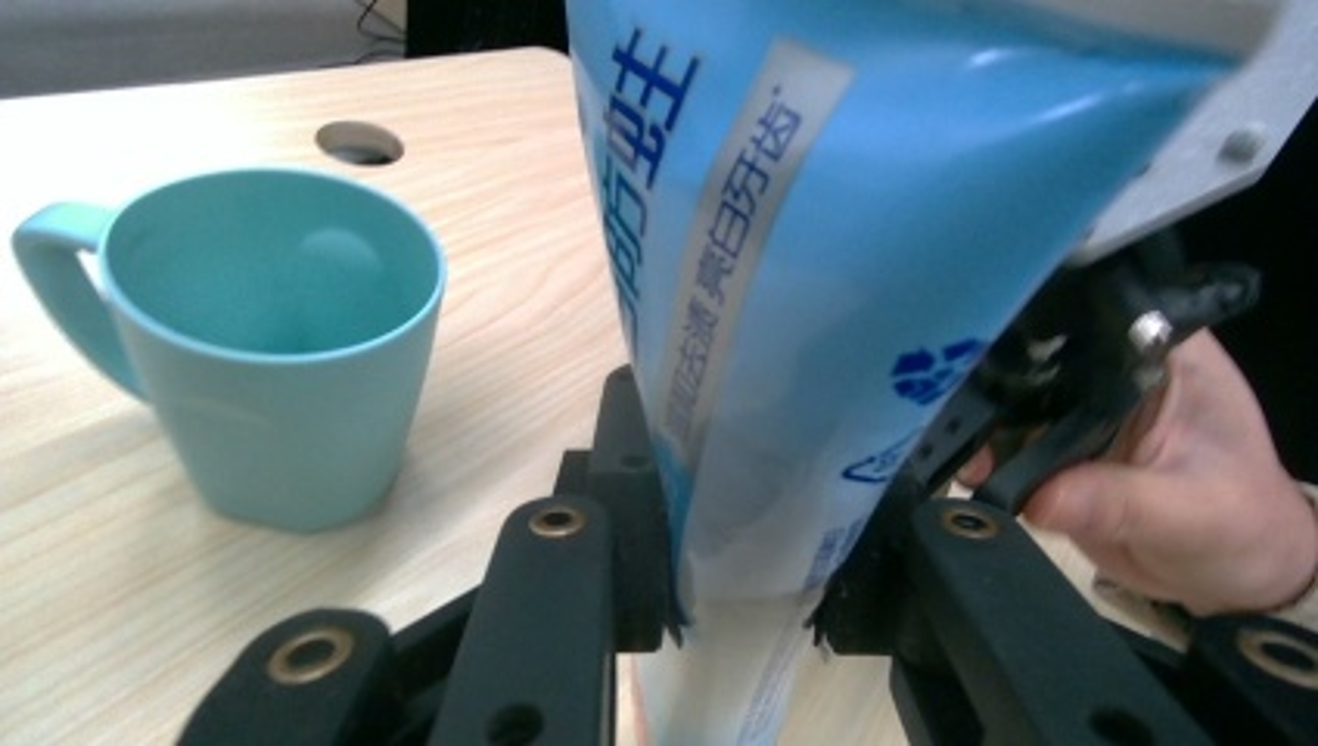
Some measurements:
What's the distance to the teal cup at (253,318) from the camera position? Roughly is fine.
24 centimeters
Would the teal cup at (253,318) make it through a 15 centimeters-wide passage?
yes
